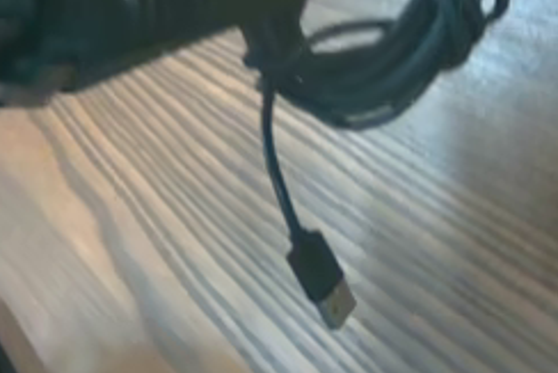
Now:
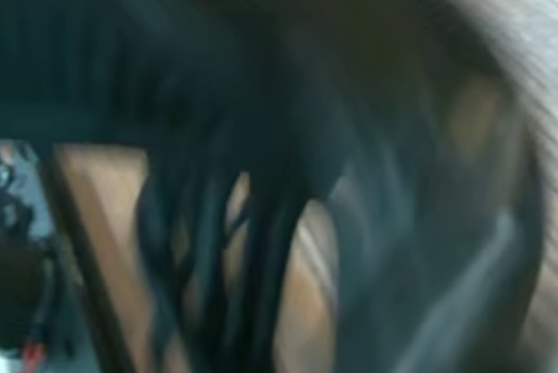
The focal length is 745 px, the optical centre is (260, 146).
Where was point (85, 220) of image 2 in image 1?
[10, 353]
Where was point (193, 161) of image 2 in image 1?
moved
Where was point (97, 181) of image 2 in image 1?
[16, 312]
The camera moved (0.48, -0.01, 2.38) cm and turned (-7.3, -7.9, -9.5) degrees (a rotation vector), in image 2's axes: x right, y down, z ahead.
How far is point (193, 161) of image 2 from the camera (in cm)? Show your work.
Match in image 1: it moved, so can't triangulate
Depth ≈ 9.9 cm
